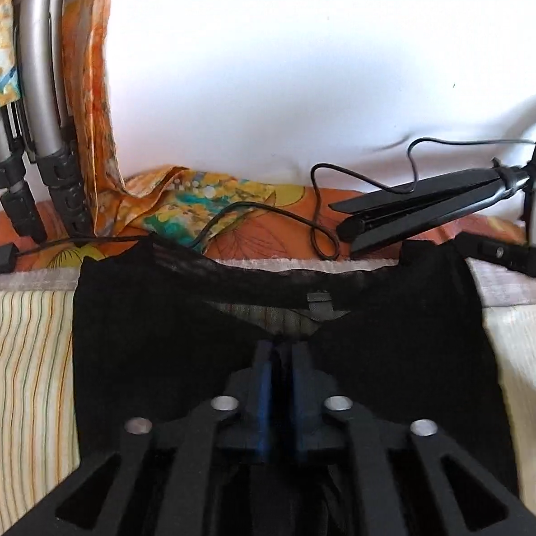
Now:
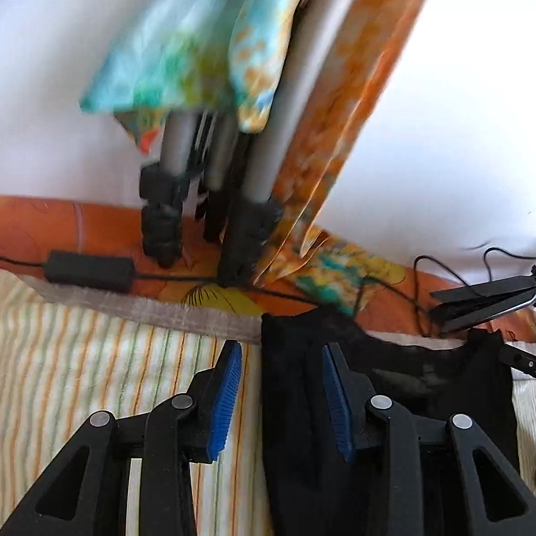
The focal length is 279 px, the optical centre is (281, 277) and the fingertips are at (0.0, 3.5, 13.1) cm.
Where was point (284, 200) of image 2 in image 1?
[87, 145]
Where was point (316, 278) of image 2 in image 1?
[161, 214]
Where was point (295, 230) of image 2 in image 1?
[111, 170]
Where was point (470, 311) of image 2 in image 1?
[394, 218]
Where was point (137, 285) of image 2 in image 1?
[19, 263]
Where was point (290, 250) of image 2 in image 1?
[123, 193]
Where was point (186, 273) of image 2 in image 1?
[53, 243]
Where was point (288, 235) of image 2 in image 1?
[97, 176]
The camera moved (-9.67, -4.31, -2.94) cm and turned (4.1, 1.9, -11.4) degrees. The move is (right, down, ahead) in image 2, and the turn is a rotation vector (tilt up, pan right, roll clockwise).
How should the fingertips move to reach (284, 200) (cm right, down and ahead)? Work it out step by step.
In image 1: (87, 145)
Lens distortion: too large to triangulate
Estimated depth ≈ 13.7 cm
Right of the camera = (x - centre x) · depth / focal length = (284 - 281) · 13.7 / 279 = 0.1 cm
Down from the camera = (y - centre y) · depth / focal length = (200 - 277) · 13.7 / 279 = -3.8 cm
From the fingertips = (right, down, depth) - fingertips = (0.1, -3.8, 13.7) - (0.0, 3.5, 13.1) = (0.1, -7.3, 0.6) cm
Between the fingers? no
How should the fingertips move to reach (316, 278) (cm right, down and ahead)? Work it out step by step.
In image 1: (161, 214)
Lens distortion: large, but it mostly cancels out here
Corrected for the turn = (161, 214) rotated by (-4.1, -1.9, 11.4) degrees = (165, 211)
Shift in x = 165 - 316 = -151 px
Pixels from centre = 165 - 281 = -116 px
Depth = (focal length · move right - pixels from centre · move ahead) / shift = (279 · (-9.67) - (-116) · (-2.94)) / (-151) = (-2697.93 - 341.04) / (-151) = -3038.97 / (-151) = 20.1 cm
Right of the camera = (x - centre x) · depth / focal length = (316 - 281) · 20.1 / 279 = 2.5 cm
Down from the camera = (y - centre y) · depth / focal length = (278 - 277) · 20.1 / 279 = 0.1 cm
From the fingertips = (right, down, depth) - fingertips = (2.5, 0.1, 20.1) - (0.0, 3.5, 13.1) = (2.5, -3.4, 7.0) cm
Between the fingers? no
